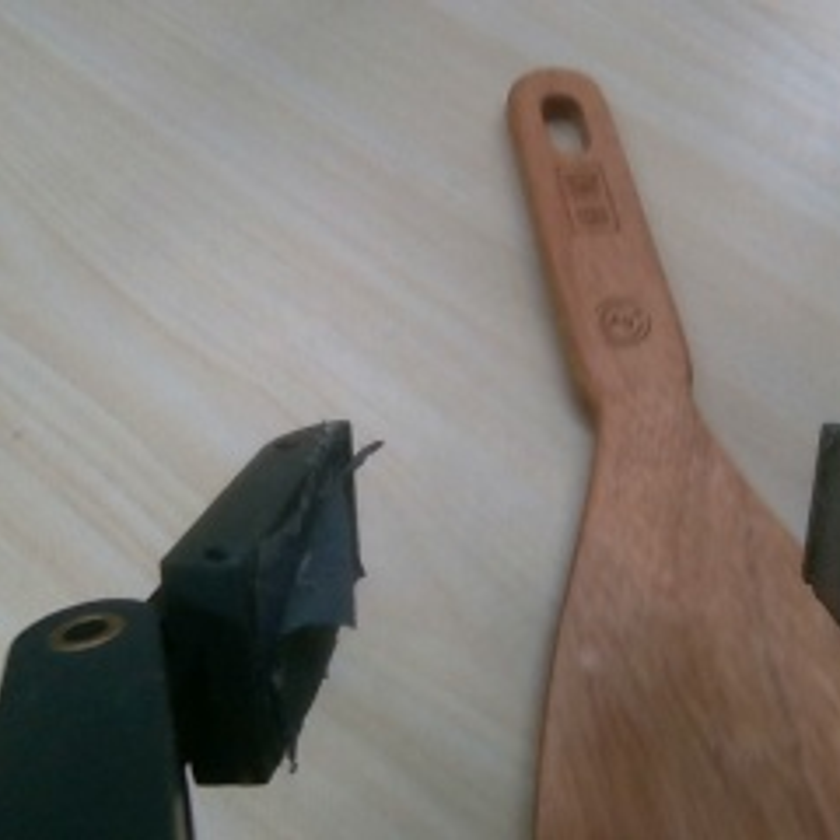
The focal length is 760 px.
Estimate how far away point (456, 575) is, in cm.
14.1
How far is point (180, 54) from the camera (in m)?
0.194
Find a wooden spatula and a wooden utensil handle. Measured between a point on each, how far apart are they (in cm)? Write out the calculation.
Wooden spatula: pixel (729, 729), depth ≈ 12.5 cm
Wooden utensil handle: pixel (603, 274), depth ≈ 16.1 cm
Gap across the image ≈ 8.4 cm
Depth gap = 16.1 - 12.5 = 3.6 cm
Straight-line distance = sqrt(gap across the image^2 + depth gap^2) = sqrt(8.4^2 + 3.6^2) = 9.1 cm
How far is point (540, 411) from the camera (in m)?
0.157
